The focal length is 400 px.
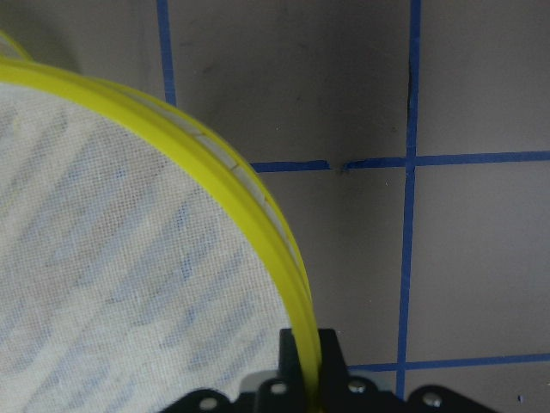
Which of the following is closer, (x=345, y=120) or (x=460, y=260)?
(x=345, y=120)

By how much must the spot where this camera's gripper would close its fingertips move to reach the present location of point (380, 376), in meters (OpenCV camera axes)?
(0.106, 0.142, 0.305)

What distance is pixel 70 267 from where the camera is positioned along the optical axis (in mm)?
153

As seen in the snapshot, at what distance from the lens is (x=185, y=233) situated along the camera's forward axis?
14.3 cm

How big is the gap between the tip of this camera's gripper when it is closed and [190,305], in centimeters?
5.0

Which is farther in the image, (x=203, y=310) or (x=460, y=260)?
(x=460, y=260)

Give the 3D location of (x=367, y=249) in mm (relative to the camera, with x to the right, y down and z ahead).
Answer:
(94, 50, 429)

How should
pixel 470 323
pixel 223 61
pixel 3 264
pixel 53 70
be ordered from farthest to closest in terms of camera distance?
pixel 470 323, pixel 223 61, pixel 3 264, pixel 53 70

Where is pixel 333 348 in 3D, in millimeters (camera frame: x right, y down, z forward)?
(19, 51, 139)

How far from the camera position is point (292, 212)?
0.42 meters

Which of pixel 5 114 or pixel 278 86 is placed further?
pixel 278 86

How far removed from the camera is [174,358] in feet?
0.52

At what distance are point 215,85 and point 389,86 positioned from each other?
17.1 cm

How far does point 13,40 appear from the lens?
1.197ft

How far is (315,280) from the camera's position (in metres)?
0.43

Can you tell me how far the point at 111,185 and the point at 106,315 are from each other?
0.178 ft

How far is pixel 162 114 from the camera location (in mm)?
116

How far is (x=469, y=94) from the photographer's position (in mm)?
395

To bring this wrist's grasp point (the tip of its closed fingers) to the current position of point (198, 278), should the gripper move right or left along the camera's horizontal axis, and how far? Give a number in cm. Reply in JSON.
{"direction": "left", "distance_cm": 4.1}

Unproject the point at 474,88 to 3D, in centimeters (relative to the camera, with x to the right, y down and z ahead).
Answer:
(19.4, -11.5, 39.4)

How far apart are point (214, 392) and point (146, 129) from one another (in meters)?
0.07

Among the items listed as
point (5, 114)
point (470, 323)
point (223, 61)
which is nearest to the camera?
point (5, 114)

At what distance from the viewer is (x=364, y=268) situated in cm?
43.4

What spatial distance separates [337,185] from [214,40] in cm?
18.5

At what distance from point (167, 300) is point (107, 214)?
0.129 feet

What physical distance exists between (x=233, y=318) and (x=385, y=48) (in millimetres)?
324

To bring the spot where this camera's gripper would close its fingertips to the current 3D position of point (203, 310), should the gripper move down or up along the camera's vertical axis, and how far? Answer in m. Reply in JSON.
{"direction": "up", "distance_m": 0.020}
